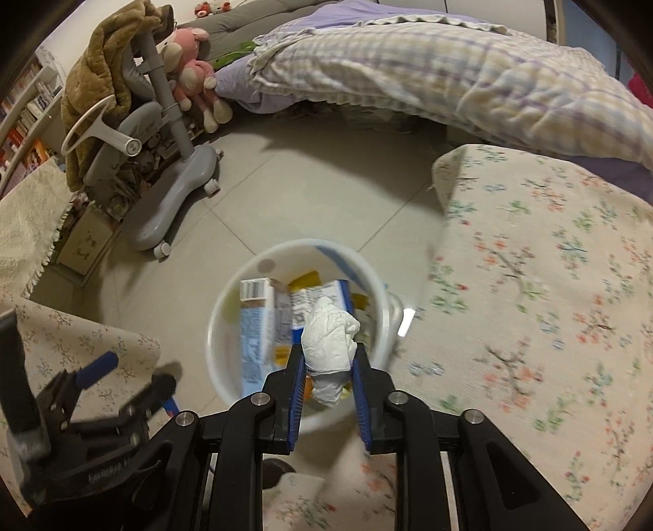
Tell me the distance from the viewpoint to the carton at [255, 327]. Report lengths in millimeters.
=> roughly 214 mm
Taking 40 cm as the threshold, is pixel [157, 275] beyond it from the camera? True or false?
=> true
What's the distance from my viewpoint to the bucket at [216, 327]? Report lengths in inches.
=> roughly 9.6 in
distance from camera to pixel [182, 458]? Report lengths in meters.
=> roughly 0.049 m
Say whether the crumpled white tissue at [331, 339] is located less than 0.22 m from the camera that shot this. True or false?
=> true
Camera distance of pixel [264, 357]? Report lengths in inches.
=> roughly 8.1 in
